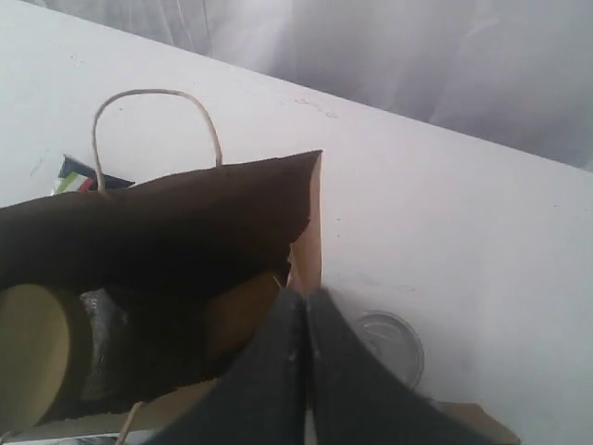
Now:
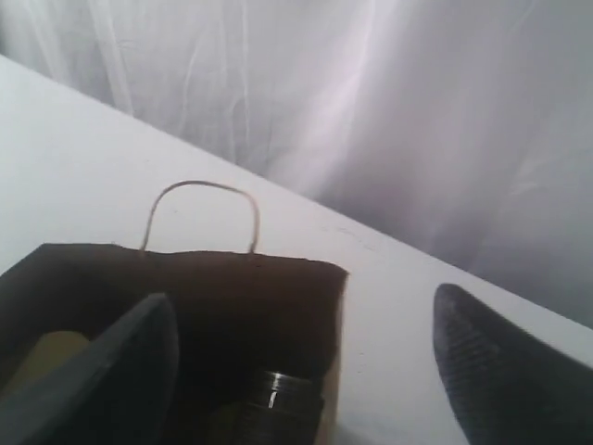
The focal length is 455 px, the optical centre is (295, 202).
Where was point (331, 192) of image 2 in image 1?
[284, 60]
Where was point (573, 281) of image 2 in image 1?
[532, 113]
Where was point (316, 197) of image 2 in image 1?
[268, 69]
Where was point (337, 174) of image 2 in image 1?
[287, 39]
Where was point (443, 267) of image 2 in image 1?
[407, 124]
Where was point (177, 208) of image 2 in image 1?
[122, 107]
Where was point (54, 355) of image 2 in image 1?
[34, 300]
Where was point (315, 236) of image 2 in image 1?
[275, 114]
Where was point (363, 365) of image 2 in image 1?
[341, 232]
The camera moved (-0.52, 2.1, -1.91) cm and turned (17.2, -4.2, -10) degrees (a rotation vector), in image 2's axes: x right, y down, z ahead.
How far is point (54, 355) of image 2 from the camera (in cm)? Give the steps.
In image 1: (34, 300)
Lens distortion: small
With the camera's turn undone = (34, 300) rotated by (-17.2, 4.2, 10) degrees = (27, 400)
Disparity in y = 400 - 355 = 45 px
Pixels from centre = 400 - 202 = 198 px
Depth = (focal length · move down - pixels from centre · move ahead) / disparity = (455 · 2.1 - 198 · (-1.91)) / 45 = (955.5 - (-378.18)) / 45 = 1333.68 / 45 = 29.6 cm
